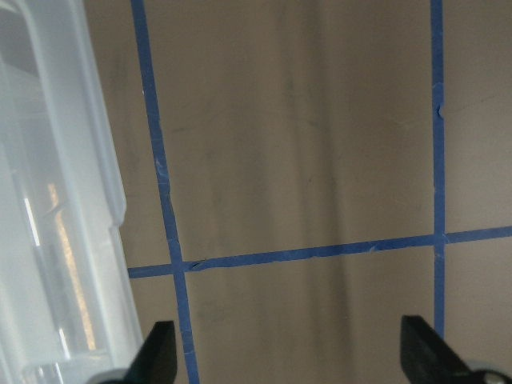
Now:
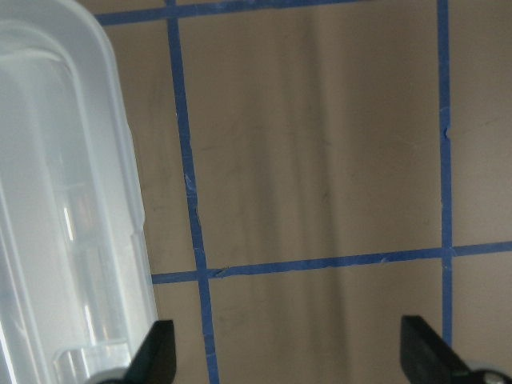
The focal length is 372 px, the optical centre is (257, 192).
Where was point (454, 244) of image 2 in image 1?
[446, 230]
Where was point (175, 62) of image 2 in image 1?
[140, 33]
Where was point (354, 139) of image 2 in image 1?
[341, 118]
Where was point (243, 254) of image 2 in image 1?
[222, 244]
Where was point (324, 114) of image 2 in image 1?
[307, 90]
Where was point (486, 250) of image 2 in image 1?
[479, 236]
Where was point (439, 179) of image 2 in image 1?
[432, 161]
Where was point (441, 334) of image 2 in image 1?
[433, 326]
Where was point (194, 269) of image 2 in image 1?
[169, 262]
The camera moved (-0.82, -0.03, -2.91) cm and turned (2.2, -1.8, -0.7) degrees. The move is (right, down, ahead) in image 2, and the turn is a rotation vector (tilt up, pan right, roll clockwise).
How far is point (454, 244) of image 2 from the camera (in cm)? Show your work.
In image 1: (446, 230)
Lens distortion: small
Corrected for the turn = (446, 230) rotated by (-2.2, 1.8, 0.7) degrees = (461, 248)
Disparity in x = 461 - 454 = 7 px, too small to triangulate
Depth ≈ 35.9 cm
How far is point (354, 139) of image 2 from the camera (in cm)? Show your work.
In image 1: (341, 118)
Lens distortion: small
Corrected for the turn = (341, 118) rotated by (-2.2, 1.8, 0.7) degrees = (354, 133)
Disparity in y = 133 - 139 = -6 px, too small to triangulate
Depth ≈ 34.1 cm
